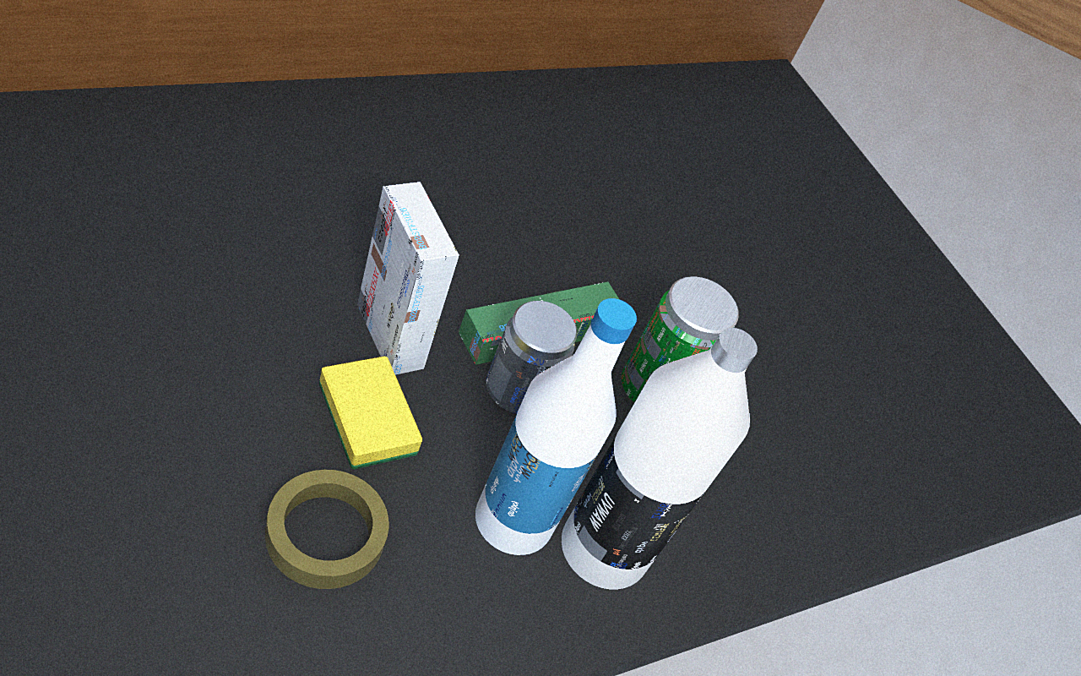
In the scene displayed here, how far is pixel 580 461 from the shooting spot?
86.6 cm

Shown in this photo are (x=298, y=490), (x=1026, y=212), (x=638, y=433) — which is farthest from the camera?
(x=1026, y=212)

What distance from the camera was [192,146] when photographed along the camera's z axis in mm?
1194

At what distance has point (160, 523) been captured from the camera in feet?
2.961

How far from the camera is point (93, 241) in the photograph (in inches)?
42.22

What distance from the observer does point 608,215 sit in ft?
4.312

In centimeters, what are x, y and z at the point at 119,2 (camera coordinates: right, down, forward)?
(-45.2, -36.0, 114.1)

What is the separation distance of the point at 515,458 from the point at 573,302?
0.299 m

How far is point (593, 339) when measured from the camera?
78.9 centimetres

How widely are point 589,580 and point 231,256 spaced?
49.7cm

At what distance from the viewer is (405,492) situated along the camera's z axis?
3.238 ft

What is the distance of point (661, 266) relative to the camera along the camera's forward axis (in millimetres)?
1281

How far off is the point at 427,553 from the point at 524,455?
0.152 m

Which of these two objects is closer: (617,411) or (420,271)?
(420,271)

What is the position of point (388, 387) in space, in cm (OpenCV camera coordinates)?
(-14.7, 4.8, 102.4)

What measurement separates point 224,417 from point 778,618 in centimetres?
56.5

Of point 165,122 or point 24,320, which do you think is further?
point 165,122
